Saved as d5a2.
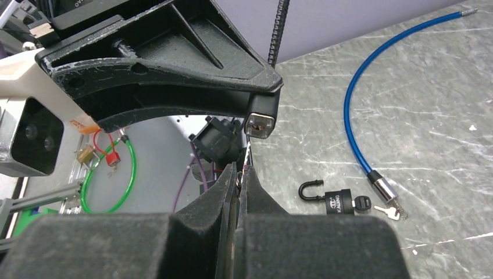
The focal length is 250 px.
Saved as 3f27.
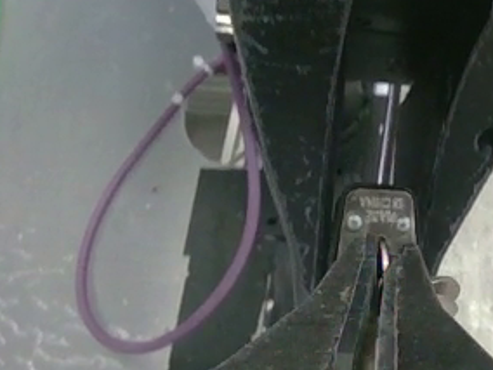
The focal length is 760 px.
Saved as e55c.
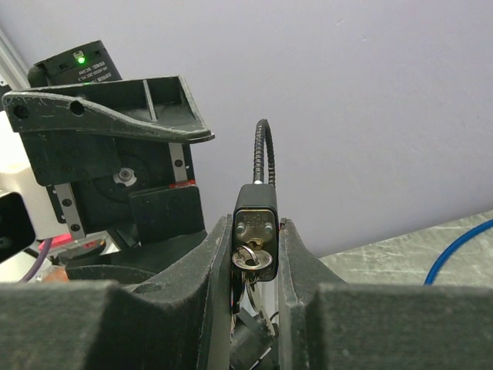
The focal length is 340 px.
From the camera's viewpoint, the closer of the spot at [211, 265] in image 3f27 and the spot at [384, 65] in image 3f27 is the spot at [384, 65] in image 3f27.
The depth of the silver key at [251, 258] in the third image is 12.4 cm.
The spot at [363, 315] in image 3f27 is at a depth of 10.4 cm.
